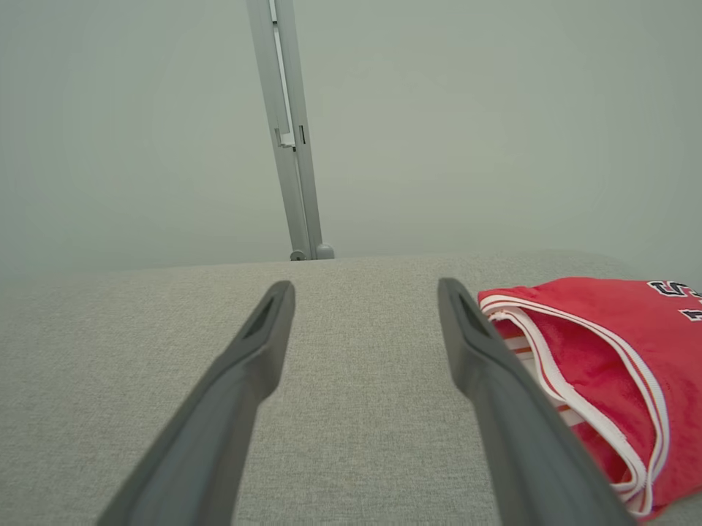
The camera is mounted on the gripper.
[request] Find the distance between the spot at pixel column 319, row 359 and the camera. Tell me briefly.
[reply] Approximately 32.3 centimeters.
[request] Measure how far the spot at pixel column 34, row 441 and the spot at pixel column 159, row 342 are from each other. Answer in a sentence.
[reply] My estimate is 12.0 centimeters.
[request] Estimate how far from the lens the spot at pixel column 159, row 342 is. Tell me briefly.
[reply] 36.0 centimeters from the camera.
[request] How much farther into the scene does the spot at pixel column 585, row 164 lie than the spot at pixel column 273, row 354? Tell me briefly.
[reply] Close to 62.1 centimeters.
[request] Which sits in front relative to the camera, the spot at pixel column 481, row 248 or the spot at pixel column 34, row 441? Tell me briefly.
[reply] Going with the spot at pixel column 34, row 441.
